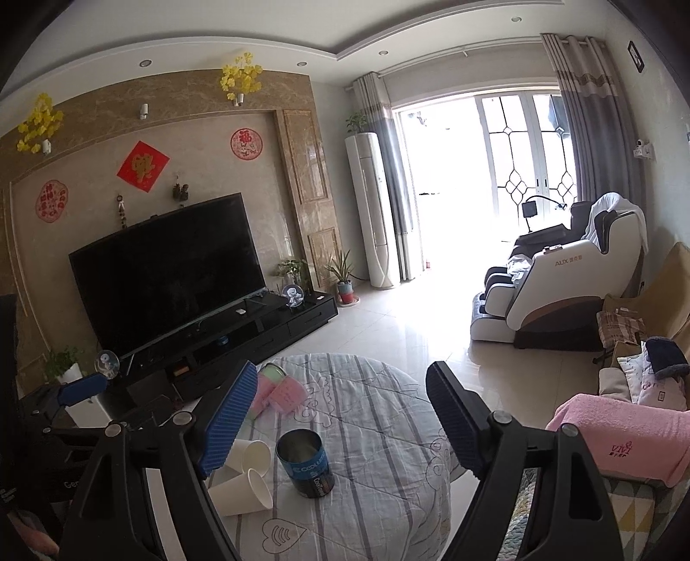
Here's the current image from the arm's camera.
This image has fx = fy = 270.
Which is nearest the camera out of the spot at pixel 513,253 and the spot at pixel 337,373? the spot at pixel 337,373
Which is nearest the camera out of the spot at pixel 221,502 and the spot at pixel 346,133? the spot at pixel 221,502
Which is nearest the camera out of the spot at pixel 475,316 and the spot at pixel 462,216? the spot at pixel 475,316
i need the depth for the spot at pixel 484,143 approx. 2.10 metres
Can you measure the spot at pixel 346,133 to the spot at pixel 475,316? approx. 2.46 metres
How far apart, point to point, are the spot at pixel 513,253 and the spot at pixel 337,373? approx. 1.93 metres
